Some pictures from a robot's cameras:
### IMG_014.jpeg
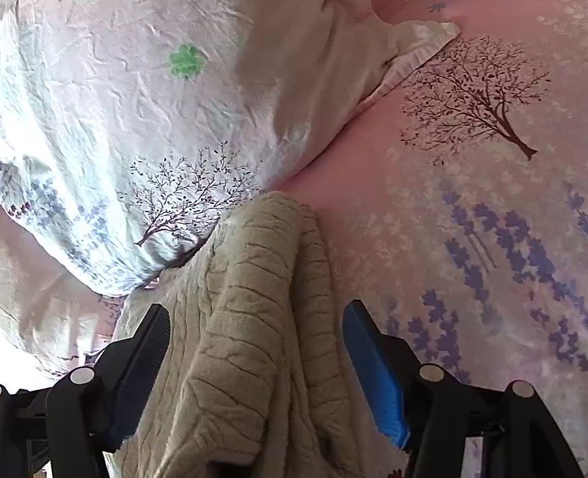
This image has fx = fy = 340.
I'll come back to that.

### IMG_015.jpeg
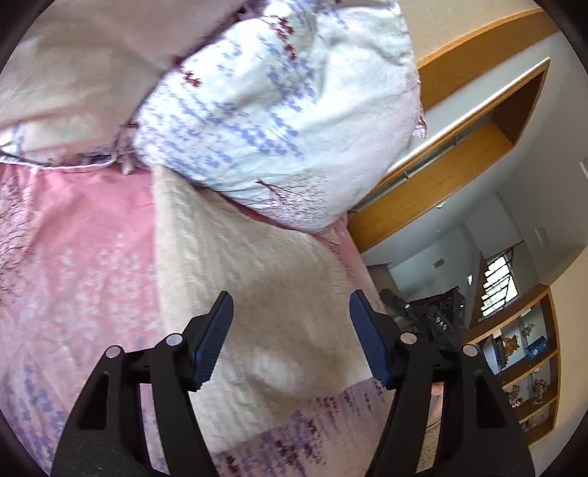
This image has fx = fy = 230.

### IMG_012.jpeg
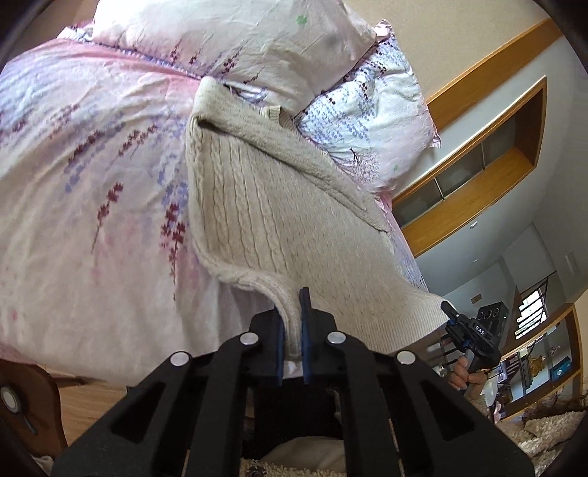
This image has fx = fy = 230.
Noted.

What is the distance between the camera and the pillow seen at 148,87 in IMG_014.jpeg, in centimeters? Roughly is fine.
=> ~20 cm
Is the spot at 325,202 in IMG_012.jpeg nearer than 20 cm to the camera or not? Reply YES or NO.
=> NO
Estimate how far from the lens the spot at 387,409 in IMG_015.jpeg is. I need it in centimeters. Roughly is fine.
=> ~31 cm
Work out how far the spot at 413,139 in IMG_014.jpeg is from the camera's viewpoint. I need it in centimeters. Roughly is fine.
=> ~20 cm
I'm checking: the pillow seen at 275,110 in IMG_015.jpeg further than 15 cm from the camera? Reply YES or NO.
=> YES
